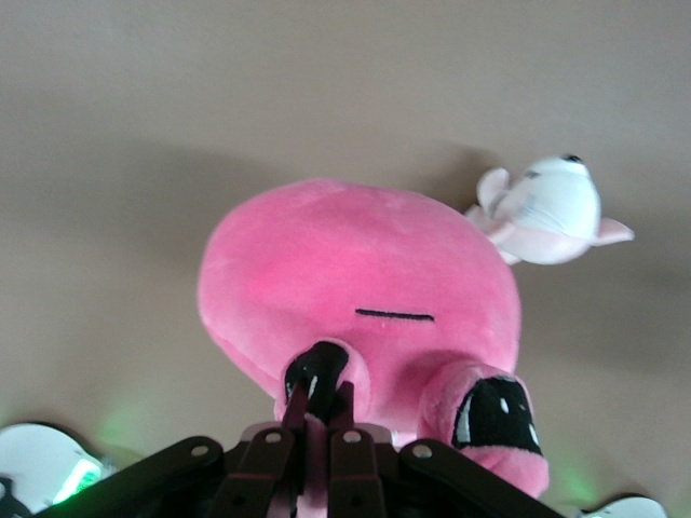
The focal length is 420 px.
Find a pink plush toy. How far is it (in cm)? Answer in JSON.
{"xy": [335, 281], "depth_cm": 20.1}
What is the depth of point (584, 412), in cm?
70.3
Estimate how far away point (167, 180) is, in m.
0.52
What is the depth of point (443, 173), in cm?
53.9
